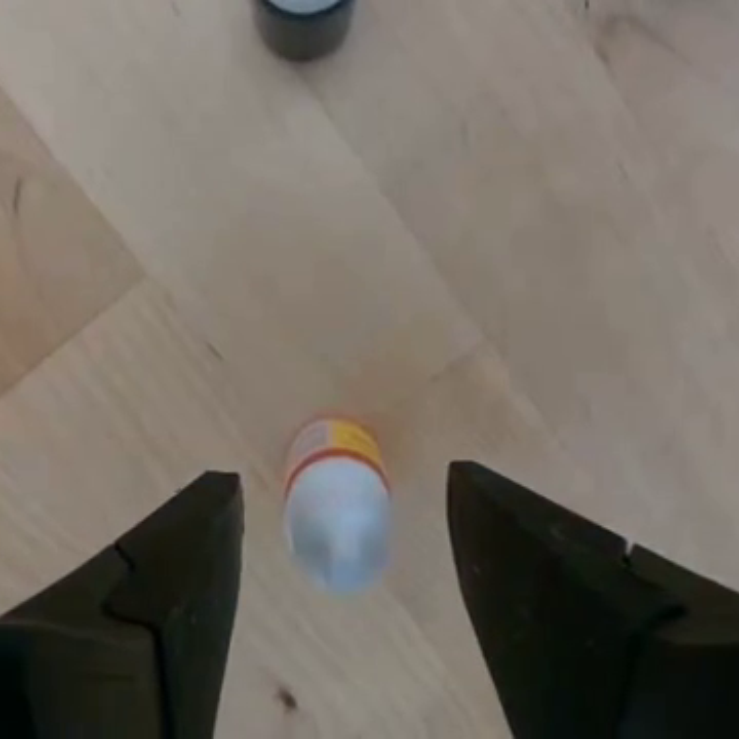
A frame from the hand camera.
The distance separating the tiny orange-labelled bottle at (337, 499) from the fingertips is 0.9 centimeters.
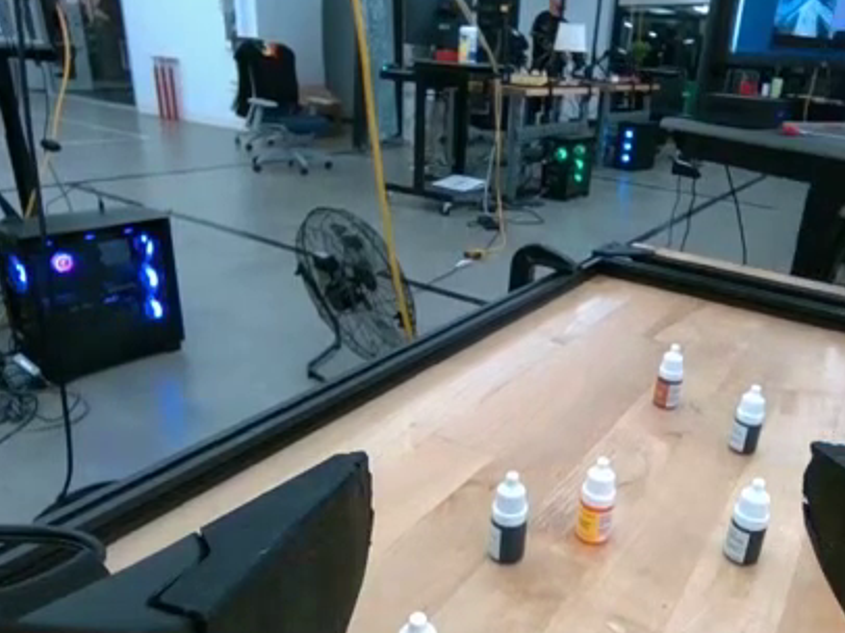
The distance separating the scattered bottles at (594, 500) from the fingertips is 26.1 centimeters.
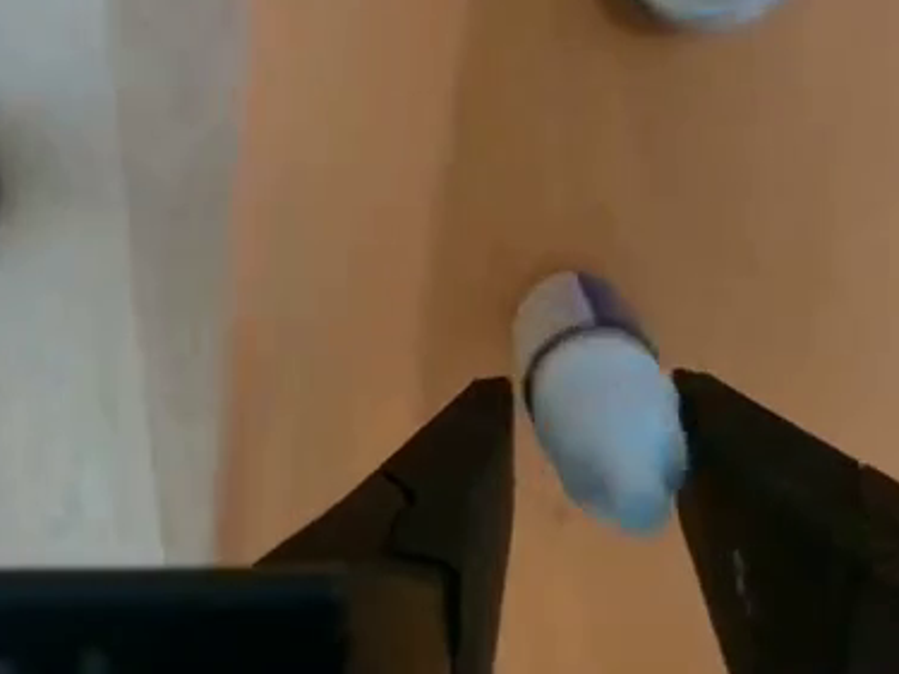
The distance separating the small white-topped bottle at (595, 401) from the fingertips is 1.9 centimeters.
